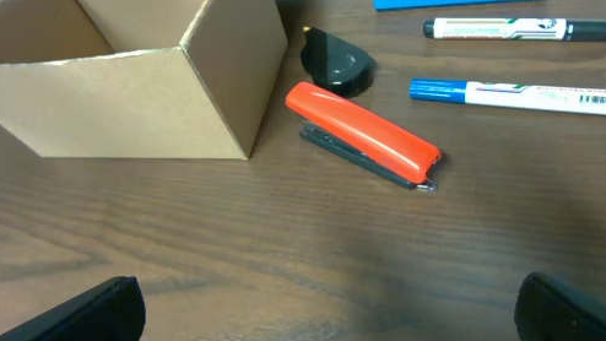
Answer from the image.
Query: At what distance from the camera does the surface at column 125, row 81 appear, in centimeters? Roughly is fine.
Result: 24 centimeters
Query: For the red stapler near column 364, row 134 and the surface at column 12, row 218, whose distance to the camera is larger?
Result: the surface at column 12, row 218
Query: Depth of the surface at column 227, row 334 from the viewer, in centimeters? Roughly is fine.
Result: 22 centimeters
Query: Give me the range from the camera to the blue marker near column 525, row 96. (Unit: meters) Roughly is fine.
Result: 0.24 meters
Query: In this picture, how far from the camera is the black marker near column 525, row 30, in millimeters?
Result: 281 millimeters
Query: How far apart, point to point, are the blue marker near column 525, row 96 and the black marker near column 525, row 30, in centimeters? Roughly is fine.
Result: 7 centimeters
